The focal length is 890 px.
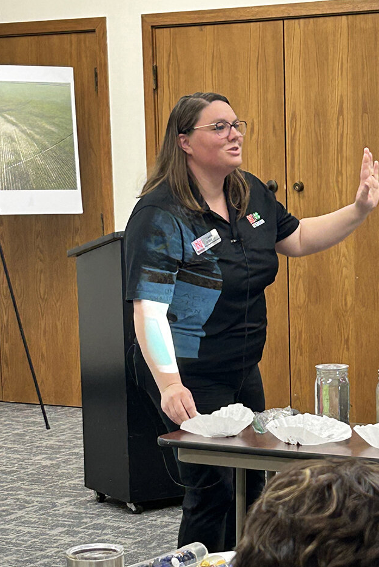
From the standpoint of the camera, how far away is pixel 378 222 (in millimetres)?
4854

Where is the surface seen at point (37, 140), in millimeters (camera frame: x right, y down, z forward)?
(-876, -827, 5117)

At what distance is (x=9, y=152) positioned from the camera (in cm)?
510

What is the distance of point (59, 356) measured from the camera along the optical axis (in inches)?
218

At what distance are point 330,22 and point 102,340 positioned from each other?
2433mm

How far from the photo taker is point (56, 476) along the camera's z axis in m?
3.92

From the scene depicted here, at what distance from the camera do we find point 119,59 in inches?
207

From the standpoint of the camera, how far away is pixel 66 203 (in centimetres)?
512

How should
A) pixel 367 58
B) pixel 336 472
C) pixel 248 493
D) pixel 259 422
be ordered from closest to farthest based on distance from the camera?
pixel 336 472 → pixel 259 422 → pixel 248 493 → pixel 367 58

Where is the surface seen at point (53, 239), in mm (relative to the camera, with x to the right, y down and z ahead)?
(-849, -272, 5526)

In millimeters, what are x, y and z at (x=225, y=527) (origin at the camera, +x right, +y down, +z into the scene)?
(92, 626, 2260)

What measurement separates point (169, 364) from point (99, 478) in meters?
1.51

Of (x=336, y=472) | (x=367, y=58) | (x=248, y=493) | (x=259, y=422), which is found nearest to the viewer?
(x=336, y=472)

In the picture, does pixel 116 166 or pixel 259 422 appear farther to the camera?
pixel 116 166

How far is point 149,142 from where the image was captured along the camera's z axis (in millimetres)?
5237

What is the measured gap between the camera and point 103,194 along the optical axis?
17.6 feet

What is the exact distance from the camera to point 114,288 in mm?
3360

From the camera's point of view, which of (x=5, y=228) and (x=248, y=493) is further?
(x=5, y=228)

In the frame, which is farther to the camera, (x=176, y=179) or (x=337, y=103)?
(x=337, y=103)

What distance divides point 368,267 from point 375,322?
0.30 m

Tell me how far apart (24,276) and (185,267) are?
353 cm

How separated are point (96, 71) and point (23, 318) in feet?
5.24

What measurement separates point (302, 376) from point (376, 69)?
68.7 inches
